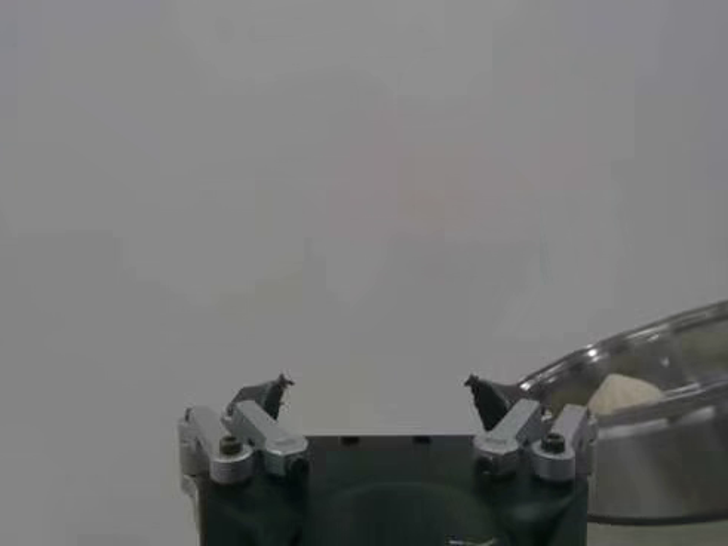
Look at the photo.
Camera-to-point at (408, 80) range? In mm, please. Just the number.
757
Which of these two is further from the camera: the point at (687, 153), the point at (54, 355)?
point at (687, 153)
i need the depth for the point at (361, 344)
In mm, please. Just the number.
686
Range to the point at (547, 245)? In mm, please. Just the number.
772
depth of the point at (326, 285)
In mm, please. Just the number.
687
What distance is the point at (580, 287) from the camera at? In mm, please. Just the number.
769
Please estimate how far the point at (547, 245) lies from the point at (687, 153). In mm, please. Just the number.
307
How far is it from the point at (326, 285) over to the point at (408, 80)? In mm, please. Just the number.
342
